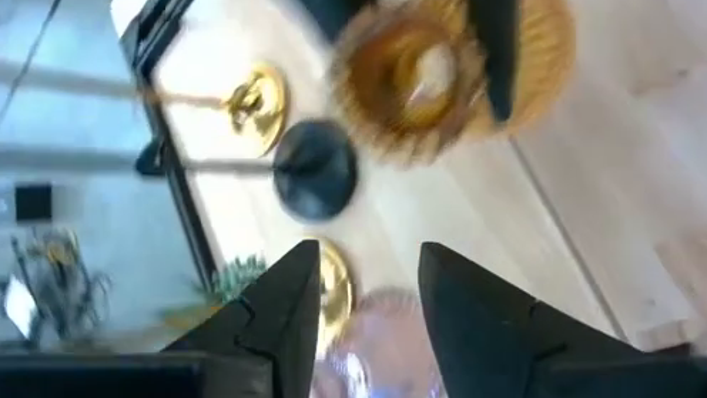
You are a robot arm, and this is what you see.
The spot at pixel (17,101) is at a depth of 322.0 cm.
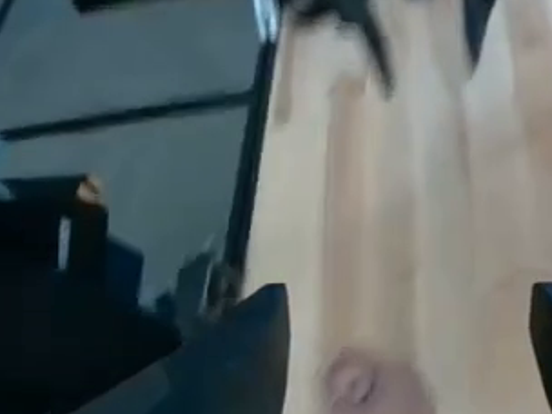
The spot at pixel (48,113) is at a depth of 214.6 cm.
